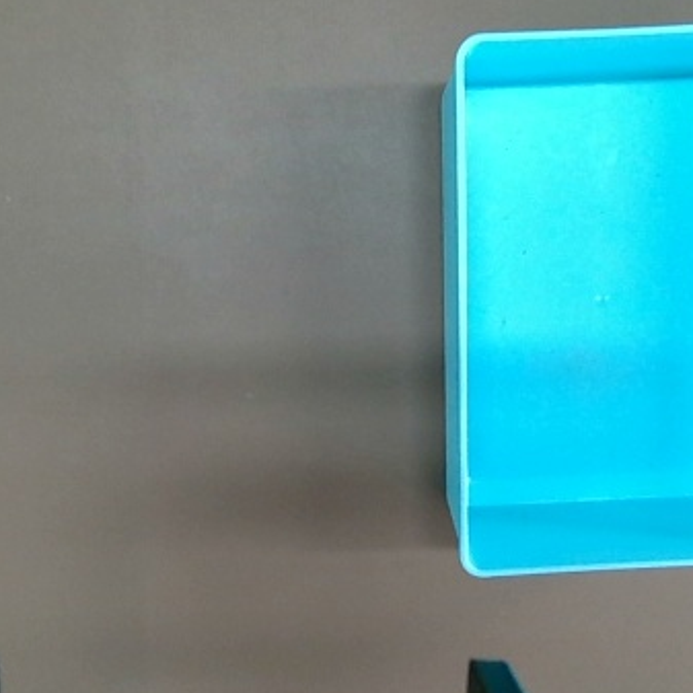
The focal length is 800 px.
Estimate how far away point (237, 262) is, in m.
0.561
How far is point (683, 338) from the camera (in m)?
0.569
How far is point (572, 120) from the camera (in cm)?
54.0
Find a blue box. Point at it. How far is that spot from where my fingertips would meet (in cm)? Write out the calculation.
Where the fingertips would meet: at (240, 679), depth ≈ 16.4 cm
Blue box: at (661, 190), depth ≈ 54.9 cm
Ahead = object depth - fingertip depth = 54.9 - 16.4 = 38.5 cm
Right of the fingertips ≈ 26.6 cm
Down from the fingertips ≈ -19.8 cm
Total distance = √(ahead² + right² + down²) = √(38.5² + 26.6² + (-19.8)²) = 50.8 cm
